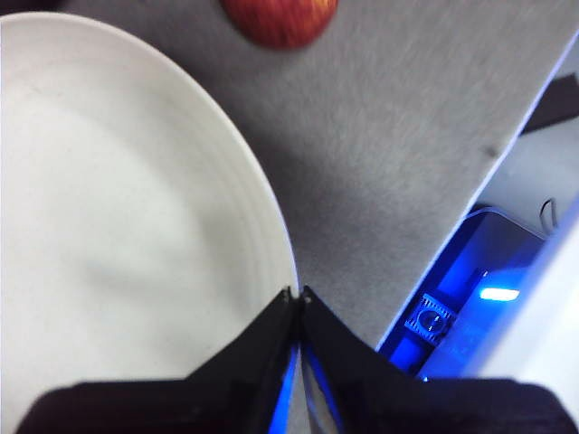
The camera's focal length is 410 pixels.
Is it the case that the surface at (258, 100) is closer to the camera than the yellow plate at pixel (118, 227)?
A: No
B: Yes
A
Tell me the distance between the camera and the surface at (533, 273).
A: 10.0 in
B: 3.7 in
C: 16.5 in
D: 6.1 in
A
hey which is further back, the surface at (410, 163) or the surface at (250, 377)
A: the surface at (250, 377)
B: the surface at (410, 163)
B
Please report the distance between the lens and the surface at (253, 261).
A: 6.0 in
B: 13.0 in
A
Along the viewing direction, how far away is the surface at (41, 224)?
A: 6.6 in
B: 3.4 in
A
